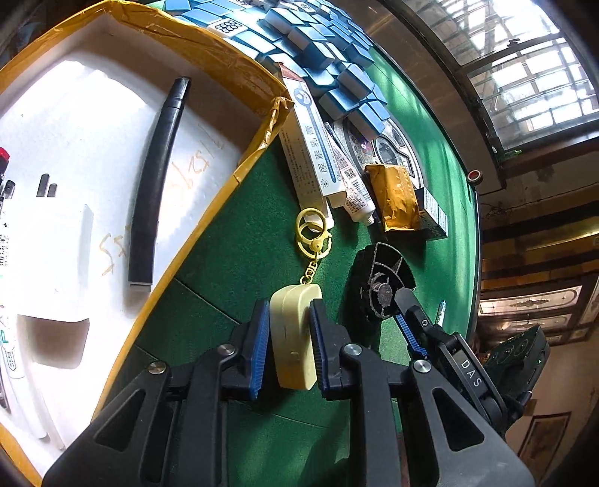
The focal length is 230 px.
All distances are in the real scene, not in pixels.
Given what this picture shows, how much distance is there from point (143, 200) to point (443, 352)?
20.4 centimetres

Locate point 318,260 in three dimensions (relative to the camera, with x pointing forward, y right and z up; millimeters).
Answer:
(180, 24, -11)

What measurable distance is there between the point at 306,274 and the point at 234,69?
0.525 ft

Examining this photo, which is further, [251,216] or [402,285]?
[402,285]

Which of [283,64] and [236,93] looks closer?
[236,93]

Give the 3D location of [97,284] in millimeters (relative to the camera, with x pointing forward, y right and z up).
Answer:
(91, -101, -20)

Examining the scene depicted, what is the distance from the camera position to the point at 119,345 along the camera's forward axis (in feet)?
0.298

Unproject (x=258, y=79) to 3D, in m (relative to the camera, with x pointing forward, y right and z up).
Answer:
(0.126, -0.020, 0.113)

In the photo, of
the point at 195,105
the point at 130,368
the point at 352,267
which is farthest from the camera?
the point at 352,267

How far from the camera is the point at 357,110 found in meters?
0.222

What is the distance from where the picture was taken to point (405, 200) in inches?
8.55

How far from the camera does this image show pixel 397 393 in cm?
6.3

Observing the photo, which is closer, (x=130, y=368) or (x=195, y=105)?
(x=130, y=368)

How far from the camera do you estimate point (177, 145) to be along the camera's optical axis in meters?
0.126

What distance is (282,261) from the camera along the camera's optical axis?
0.164 m

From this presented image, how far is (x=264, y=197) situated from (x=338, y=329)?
0.355ft

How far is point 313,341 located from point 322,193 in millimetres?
112

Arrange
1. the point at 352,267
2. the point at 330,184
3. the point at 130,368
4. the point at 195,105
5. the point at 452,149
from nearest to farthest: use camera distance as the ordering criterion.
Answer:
the point at 130,368 → the point at 195,105 → the point at 330,184 → the point at 352,267 → the point at 452,149

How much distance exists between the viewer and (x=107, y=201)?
10.0 centimetres

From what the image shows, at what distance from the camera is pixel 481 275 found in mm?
443

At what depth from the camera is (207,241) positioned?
0.138 m

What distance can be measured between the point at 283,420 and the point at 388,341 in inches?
5.32

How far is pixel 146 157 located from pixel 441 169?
1.670ft
